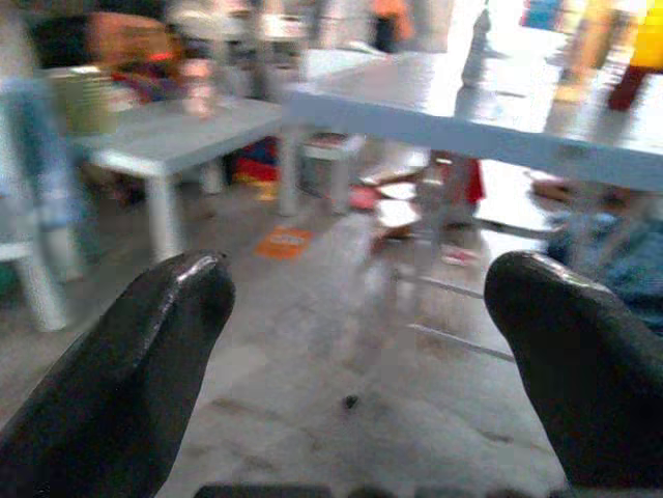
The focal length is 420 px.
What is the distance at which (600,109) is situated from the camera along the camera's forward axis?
699 millimetres

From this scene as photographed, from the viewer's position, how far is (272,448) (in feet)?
3.061

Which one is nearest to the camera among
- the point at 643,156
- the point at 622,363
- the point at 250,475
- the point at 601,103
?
the point at 622,363

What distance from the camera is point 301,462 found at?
2.986 feet

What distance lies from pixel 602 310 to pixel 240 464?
38.30 inches

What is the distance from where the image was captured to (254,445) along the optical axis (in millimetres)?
935

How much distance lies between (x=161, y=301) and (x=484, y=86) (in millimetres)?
829

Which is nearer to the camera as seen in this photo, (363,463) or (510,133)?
(510,133)

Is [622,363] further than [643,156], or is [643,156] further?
[643,156]

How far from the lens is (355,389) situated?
109.0 cm

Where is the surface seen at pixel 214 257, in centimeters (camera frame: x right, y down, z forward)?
(-2.8, 0.2, 9.9)

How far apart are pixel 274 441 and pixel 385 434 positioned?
10.20 inches

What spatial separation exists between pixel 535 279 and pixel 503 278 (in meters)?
0.015

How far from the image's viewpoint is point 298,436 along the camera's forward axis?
96.1 cm

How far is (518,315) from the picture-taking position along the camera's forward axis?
9.8cm

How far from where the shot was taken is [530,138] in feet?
1.712

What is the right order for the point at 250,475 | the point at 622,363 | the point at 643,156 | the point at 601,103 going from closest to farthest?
1. the point at 622,363
2. the point at 643,156
3. the point at 601,103
4. the point at 250,475

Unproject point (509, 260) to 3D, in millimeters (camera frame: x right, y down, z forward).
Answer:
(42, 3, 102)

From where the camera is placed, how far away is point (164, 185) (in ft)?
3.758

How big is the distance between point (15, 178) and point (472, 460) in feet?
4.276

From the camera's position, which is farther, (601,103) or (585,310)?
(601,103)

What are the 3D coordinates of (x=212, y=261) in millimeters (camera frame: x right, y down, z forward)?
(-28, 3, 97)

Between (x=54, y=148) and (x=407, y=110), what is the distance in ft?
2.974
